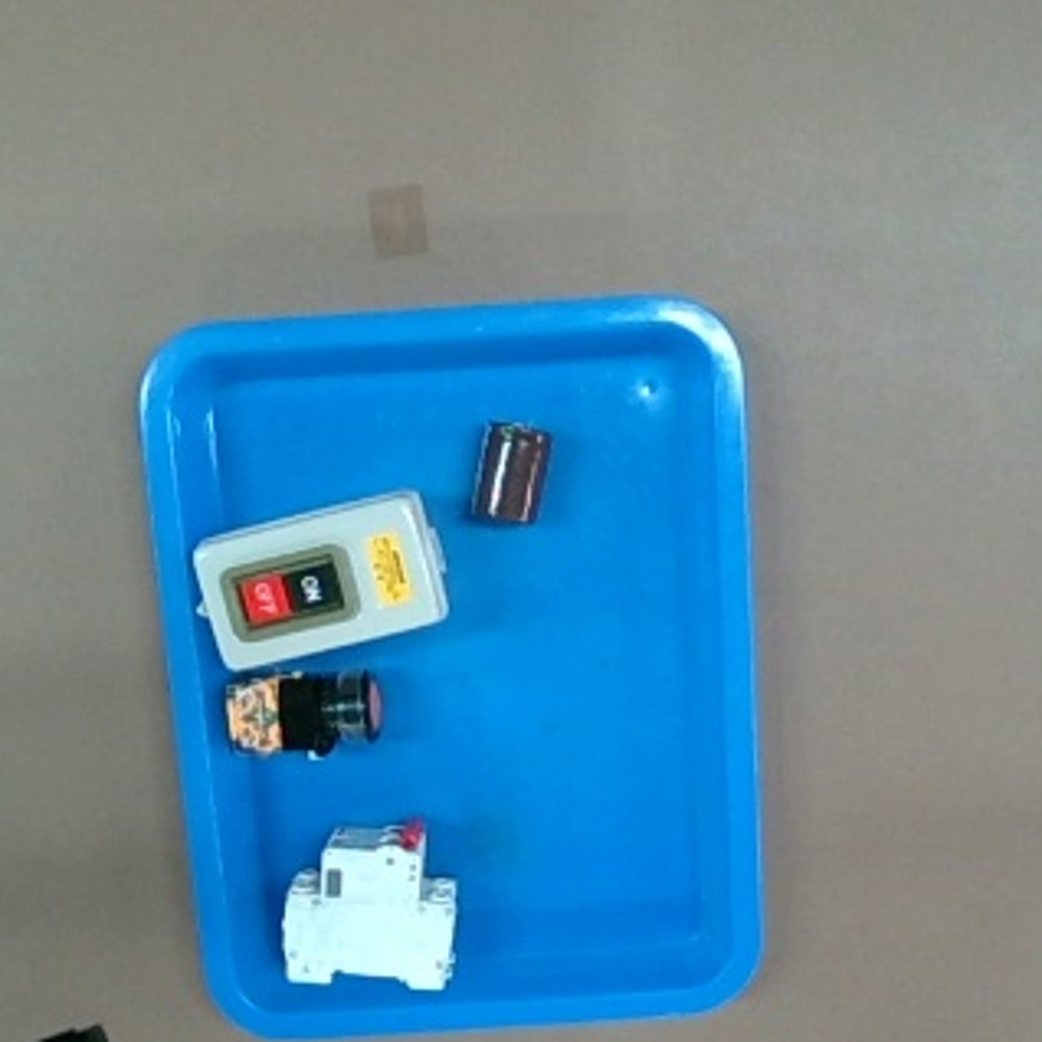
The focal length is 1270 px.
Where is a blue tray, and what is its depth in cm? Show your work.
Position in the image: (568, 738)
Endpoints: (436, 312), (481, 1025)
Apparent size = √((481 − 436)² + (1025 − 312)²) = 714 px
Real size ≈ 32.7 cm
Distance from the camera = focal length × real size / apparent size = 1270 × 32.7 / 714 = 58.2 cm
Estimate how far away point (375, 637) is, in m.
0.60
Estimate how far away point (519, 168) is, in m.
0.56
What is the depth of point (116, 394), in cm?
57.5
